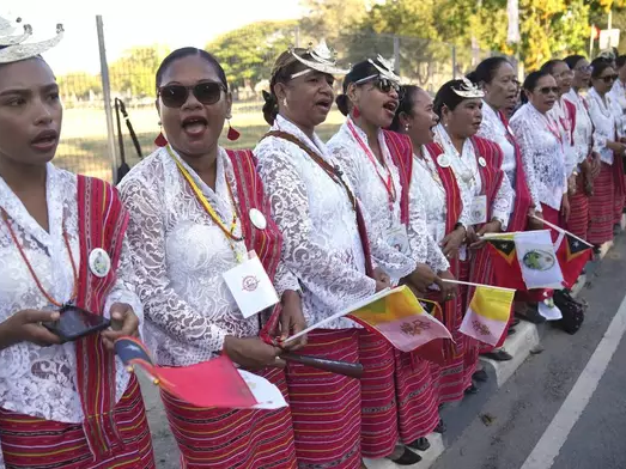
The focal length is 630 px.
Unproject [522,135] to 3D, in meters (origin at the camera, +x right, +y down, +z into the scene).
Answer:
(1.77, -0.83, 5.34)

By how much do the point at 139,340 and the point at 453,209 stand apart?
2.42m

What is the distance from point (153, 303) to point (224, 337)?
273mm

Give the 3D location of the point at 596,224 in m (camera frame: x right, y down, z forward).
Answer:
(3.18, -0.11, 7.09)

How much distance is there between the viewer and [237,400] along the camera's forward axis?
69.0 inches

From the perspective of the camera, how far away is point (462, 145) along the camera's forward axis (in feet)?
13.6

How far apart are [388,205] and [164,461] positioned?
5.94 feet

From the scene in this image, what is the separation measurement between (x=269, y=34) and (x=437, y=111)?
3.98 metres

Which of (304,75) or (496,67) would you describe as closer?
(304,75)

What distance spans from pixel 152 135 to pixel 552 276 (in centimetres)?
389

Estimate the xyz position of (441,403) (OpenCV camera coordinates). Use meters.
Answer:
(0.81, 1.07, 3.98)

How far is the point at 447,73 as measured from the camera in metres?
13.6

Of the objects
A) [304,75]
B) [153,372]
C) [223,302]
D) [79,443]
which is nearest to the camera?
[153,372]

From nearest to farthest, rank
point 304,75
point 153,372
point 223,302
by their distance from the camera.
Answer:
point 153,372
point 223,302
point 304,75

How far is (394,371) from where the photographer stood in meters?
3.20

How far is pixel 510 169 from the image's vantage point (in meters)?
4.84

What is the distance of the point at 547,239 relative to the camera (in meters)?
3.89

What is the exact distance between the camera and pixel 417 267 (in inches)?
127

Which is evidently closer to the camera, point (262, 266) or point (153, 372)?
point (153, 372)

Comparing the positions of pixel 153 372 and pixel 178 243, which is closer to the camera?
pixel 153 372

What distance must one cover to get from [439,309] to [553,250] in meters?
0.96

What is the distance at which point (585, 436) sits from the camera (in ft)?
12.2

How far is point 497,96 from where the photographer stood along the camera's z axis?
4.95 meters
